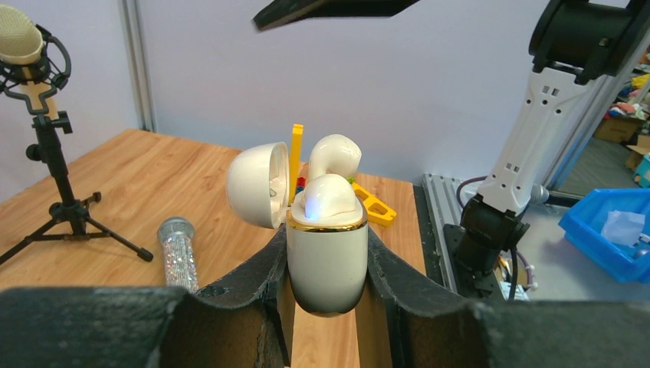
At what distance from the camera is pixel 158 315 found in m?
0.033

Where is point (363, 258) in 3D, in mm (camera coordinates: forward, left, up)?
(90, -9, -19)

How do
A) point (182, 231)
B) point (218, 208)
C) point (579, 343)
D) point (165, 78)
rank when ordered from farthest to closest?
point (165, 78), point (218, 208), point (182, 231), point (579, 343)

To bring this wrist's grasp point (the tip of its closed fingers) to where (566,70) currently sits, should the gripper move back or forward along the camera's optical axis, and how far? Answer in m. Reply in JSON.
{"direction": "forward", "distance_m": 0.225}

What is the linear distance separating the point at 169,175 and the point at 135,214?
12.8 centimetres

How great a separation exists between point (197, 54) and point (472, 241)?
2.307 feet

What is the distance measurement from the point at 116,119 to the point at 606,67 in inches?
35.11

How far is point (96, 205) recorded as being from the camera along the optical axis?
22.25 inches

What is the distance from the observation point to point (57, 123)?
0.399 m

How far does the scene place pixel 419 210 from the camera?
734mm

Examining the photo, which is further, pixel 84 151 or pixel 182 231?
pixel 84 151

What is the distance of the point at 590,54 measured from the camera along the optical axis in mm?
351

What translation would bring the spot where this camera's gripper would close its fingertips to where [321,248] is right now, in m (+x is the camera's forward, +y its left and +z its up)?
(-0.067, 0.001, 0.002)

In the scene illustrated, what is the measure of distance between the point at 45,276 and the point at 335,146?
51.5cm

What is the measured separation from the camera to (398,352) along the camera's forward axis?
0.059 metres

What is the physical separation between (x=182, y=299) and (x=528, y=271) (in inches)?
26.16

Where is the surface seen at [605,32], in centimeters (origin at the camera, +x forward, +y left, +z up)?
(33.8, -28.2, 15.9)

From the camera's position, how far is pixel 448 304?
6.4 cm

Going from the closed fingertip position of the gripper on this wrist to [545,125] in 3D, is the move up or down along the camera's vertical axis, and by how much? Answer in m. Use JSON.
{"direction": "up", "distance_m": 0.093}

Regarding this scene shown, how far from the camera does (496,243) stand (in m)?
0.500

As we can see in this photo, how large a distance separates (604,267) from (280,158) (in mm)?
747

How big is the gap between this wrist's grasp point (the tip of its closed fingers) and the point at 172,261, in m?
0.369

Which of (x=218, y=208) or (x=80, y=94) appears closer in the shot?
(x=218, y=208)

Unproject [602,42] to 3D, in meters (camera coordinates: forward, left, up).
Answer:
(0.342, -0.283, 0.151)

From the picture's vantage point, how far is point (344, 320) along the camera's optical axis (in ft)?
1.480

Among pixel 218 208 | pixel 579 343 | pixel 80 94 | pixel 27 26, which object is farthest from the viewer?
pixel 80 94

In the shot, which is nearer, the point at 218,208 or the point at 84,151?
the point at 218,208
